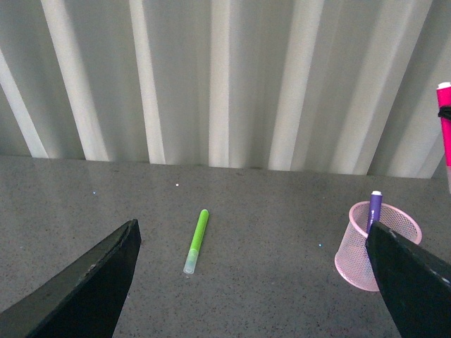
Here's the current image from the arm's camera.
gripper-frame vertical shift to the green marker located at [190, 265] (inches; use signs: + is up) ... -10
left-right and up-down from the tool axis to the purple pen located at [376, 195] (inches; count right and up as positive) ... [8, -6]
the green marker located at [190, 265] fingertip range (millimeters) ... 344
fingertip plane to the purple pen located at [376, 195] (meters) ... 0.25
